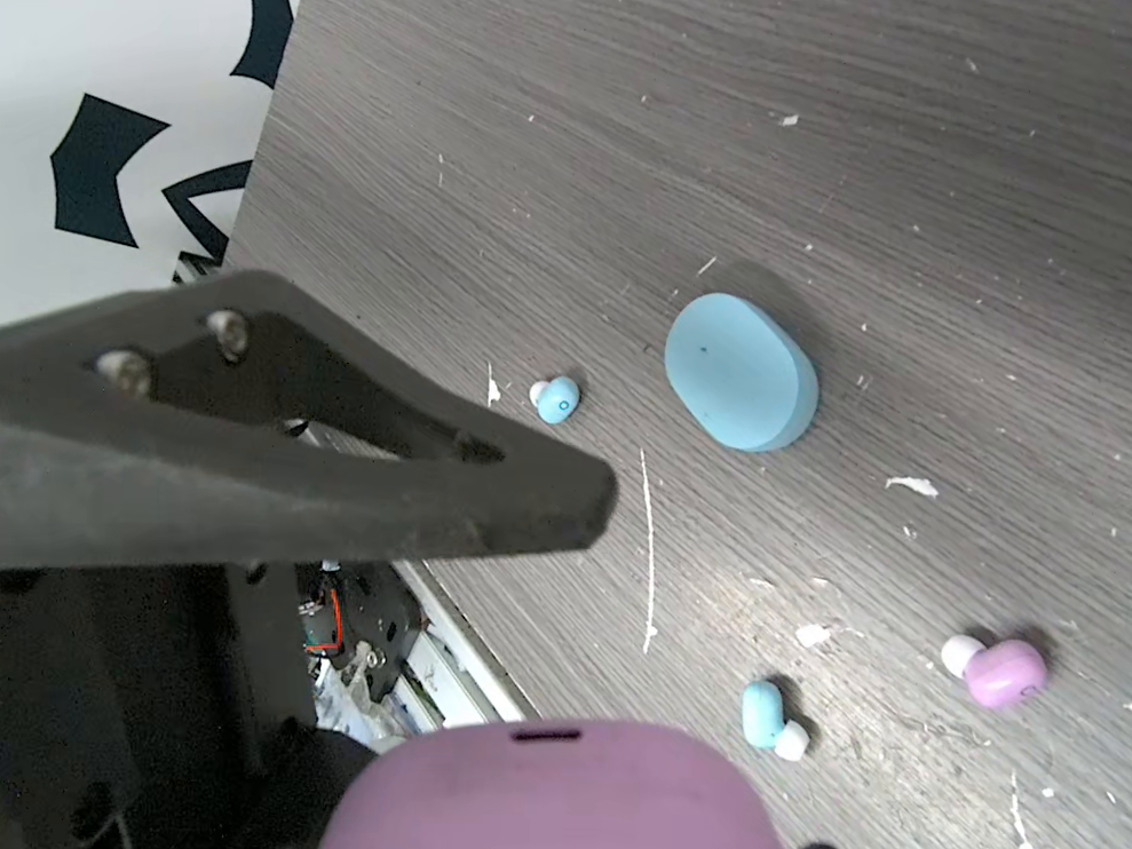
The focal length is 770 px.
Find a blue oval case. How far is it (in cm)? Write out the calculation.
Position in the image: (739, 370)
Edges: (679, 315), (800, 435)
Apparent size = √((800 − 679)² + (435 − 315)²) = 170 px
True size ≈ 6.4 cm
Distance from the camera = focal length × true size / apparent size = 770 × 6.4 / 170 = 29.0 cm
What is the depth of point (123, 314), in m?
0.107
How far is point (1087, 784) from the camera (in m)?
0.223
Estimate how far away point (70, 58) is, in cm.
51.9
